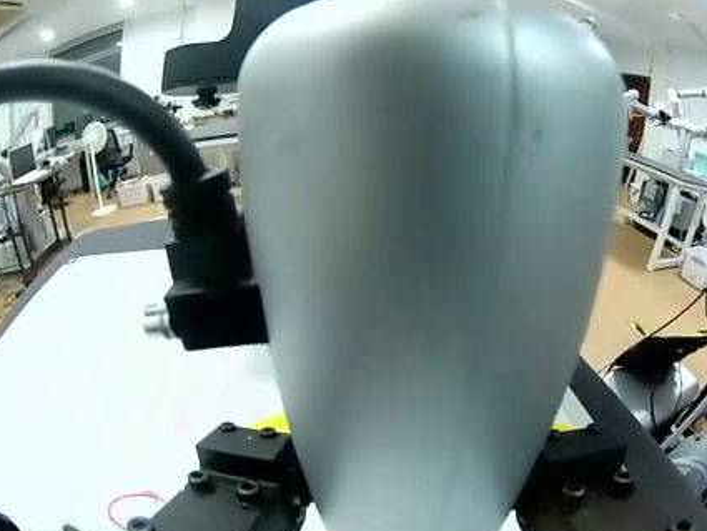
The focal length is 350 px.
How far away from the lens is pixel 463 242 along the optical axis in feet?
0.126

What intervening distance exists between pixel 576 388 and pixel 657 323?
1.904 metres

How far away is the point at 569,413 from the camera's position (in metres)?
0.195

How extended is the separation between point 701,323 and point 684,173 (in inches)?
62.56

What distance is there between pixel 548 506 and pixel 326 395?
0.058m

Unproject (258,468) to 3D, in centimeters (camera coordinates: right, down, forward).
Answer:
(-2.4, 4.6, 7.1)

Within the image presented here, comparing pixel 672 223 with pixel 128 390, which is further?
pixel 672 223

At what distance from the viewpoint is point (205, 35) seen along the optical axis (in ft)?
12.301

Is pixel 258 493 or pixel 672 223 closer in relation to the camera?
pixel 258 493

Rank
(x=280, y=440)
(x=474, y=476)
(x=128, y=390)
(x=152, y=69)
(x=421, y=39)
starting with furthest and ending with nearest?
(x=152, y=69)
(x=128, y=390)
(x=280, y=440)
(x=474, y=476)
(x=421, y=39)

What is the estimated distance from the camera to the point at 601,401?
7.96 inches

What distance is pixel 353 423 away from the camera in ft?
0.176

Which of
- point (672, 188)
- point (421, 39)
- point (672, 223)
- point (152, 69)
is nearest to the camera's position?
point (421, 39)

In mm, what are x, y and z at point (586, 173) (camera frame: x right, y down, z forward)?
(28, -12, 36)

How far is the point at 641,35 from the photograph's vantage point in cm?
288.9

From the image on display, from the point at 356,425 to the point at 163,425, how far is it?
21.2 cm

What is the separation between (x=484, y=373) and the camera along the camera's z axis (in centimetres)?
4.5

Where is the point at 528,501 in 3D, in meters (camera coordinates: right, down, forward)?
(0.041, 0.059, 0.065)

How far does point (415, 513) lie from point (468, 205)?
0.063m

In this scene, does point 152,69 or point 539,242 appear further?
point 152,69

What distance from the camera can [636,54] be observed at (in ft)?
11.419

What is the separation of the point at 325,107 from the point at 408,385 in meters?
0.038

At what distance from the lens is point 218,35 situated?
12.344ft
